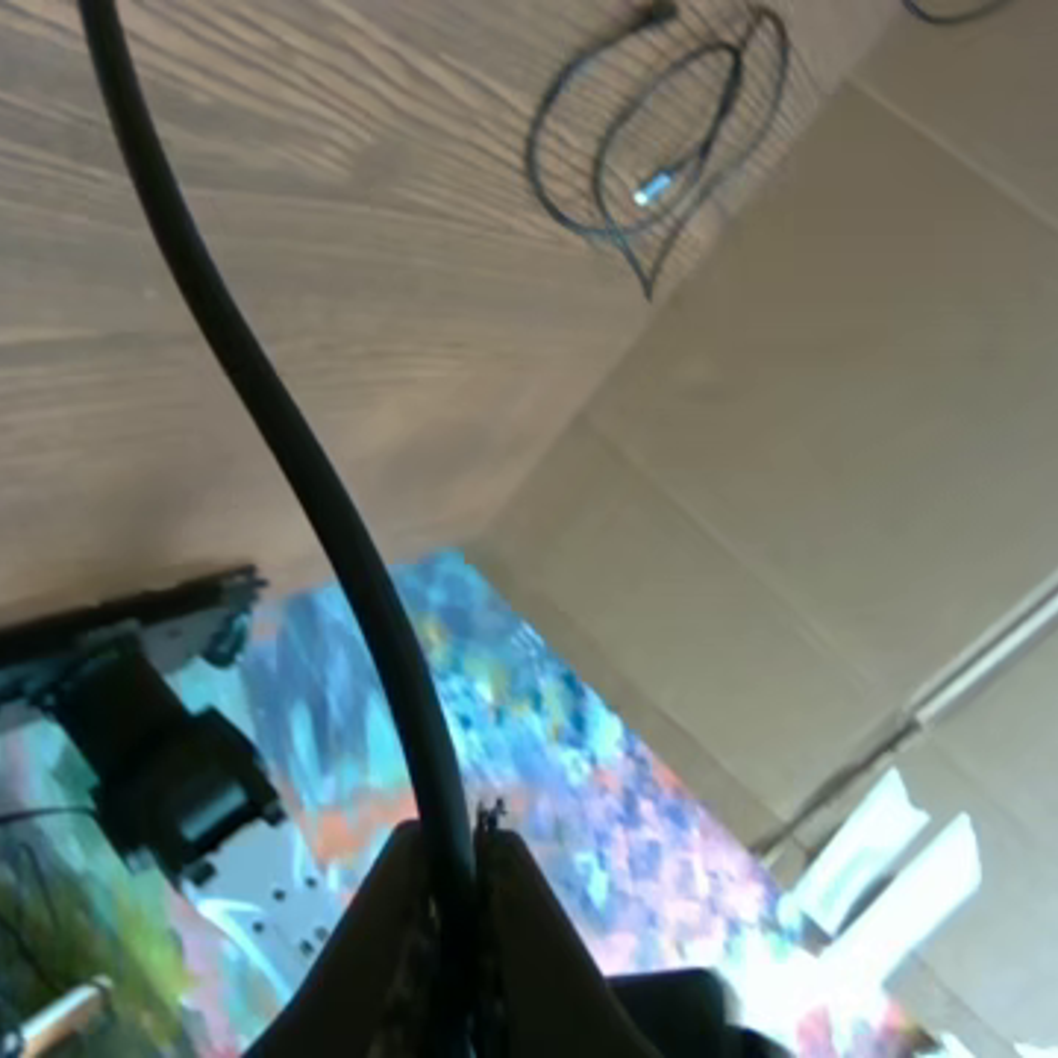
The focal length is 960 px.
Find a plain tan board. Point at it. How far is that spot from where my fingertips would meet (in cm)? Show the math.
Where the fingertips would meet: at (458, 868), depth ≈ 9.5 cm
Plain tan board: at (906, 395), depth ≈ 83.1 cm
Ahead = object depth - fingertip depth = 83.1 - 9.5 = 73.6 cm
Right of the fingertips ≈ 38.4 cm
Down from the fingertips ≈ -15.2 cm
Straight-line distance = √(ahead² + right² + down²) = √(73.6² + 38.4² + (-15.2)²) = 84.4 cm
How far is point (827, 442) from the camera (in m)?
0.87
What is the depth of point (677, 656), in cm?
96.3
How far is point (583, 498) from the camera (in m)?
0.99
